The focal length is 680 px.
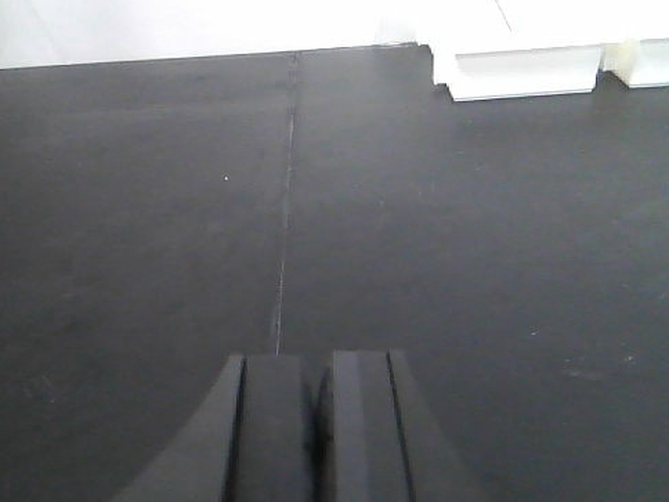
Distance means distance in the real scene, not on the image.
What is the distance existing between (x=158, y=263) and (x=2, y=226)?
141mm

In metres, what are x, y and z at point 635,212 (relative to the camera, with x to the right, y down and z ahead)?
(0.197, -0.026, 0.457)

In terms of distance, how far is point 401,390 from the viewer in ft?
0.337

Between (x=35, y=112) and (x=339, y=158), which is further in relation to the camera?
(x=35, y=112)

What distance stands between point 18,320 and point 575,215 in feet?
1.161

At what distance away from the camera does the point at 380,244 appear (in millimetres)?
443

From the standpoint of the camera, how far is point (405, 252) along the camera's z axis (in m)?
0.432

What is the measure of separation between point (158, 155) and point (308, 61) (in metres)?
0.270

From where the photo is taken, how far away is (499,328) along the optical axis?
1.199ft

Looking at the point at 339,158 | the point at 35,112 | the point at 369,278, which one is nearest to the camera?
the point at 369,278

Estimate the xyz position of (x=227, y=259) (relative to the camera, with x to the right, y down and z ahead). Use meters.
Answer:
(-0.069, 0.005, 0.437)

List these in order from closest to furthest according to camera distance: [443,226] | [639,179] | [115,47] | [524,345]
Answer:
[524,345] < [443,226] < [639,179] < [115,47]

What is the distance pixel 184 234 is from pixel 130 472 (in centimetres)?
20.3

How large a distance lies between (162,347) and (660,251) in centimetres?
29.6

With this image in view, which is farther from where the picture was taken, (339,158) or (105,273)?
(339,158)

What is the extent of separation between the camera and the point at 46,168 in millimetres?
572

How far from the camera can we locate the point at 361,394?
10.1 centimetres

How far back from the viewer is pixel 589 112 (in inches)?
23.74

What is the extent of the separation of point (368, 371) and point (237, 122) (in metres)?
0.558

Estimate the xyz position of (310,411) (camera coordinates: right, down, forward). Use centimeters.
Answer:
(-0.4, 2.3, 10.0)

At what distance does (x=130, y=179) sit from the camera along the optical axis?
1.795 ft

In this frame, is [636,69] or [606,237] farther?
[636,69]

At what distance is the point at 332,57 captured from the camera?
0.791 metres
